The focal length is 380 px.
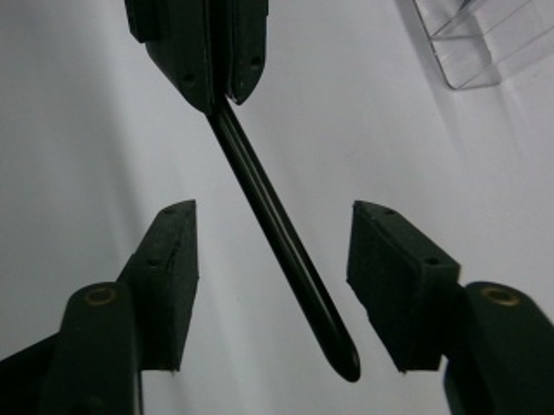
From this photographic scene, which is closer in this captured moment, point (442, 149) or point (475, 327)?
point (475, 327)

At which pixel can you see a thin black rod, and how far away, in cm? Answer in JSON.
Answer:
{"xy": [248, 173], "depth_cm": 9.7}

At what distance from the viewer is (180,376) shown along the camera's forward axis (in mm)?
173

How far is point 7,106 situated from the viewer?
0.567 feet

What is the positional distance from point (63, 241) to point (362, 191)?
0.169 m

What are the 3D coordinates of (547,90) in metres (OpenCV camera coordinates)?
(0.221, -0.096, 0.330)

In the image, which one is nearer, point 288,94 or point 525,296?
point 525,296

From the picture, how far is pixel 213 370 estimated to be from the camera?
0.179 metres

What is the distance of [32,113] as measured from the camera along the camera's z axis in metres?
0.176

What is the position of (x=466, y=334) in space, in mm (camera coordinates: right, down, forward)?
(31, 21, 66)

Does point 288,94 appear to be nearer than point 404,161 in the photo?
Yes

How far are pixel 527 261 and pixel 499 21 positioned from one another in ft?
0.519

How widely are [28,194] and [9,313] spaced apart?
0.179 ft

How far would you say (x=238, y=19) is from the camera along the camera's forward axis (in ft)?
0.286

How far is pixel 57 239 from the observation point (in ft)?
0.549

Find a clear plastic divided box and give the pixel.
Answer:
(482, 44)

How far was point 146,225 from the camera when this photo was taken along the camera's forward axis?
18.4cm

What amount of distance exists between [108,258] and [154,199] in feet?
0.121

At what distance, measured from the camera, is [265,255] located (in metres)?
0.203
